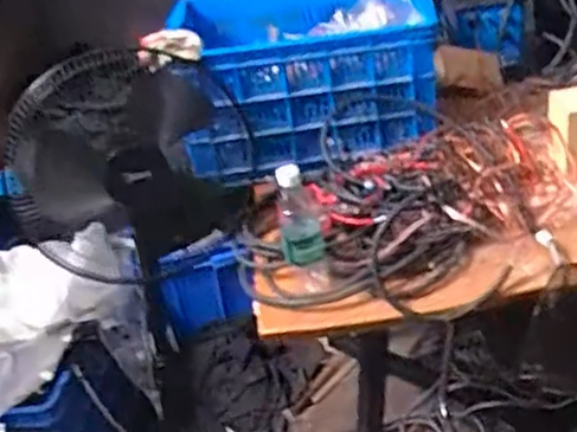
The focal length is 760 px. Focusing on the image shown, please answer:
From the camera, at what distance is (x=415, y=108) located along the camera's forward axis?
152.4 cm

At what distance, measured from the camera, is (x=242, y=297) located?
6.559ft

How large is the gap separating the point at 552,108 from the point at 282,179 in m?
0.570

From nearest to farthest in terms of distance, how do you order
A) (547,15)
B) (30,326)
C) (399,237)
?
(399,237), (30,326), (547,15)

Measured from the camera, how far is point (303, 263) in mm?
1270

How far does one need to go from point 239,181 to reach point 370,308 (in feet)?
1.552

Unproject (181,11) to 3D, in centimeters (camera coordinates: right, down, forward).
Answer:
(-22.6, -44.2, 166.7)

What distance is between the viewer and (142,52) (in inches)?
51.30

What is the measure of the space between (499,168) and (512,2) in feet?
2.538

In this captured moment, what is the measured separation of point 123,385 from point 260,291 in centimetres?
70.8

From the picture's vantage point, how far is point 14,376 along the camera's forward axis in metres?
1.609

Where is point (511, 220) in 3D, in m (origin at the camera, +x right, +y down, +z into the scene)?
(0.390, 0.009, 1.297)

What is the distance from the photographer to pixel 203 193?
1589 mm

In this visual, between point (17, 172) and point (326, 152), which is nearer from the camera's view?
point (326, 152)

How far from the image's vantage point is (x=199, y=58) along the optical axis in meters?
1.375

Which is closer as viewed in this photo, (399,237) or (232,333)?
(399,237)

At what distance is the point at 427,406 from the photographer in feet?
6.446

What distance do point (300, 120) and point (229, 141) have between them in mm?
143

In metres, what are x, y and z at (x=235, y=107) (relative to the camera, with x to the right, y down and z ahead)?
(-0.098, -0.205, 1.449)

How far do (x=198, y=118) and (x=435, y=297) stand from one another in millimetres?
558

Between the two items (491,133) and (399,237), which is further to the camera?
(491,133)

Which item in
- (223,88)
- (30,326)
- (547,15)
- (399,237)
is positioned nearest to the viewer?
(399,237)

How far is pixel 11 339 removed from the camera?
177.7 cm
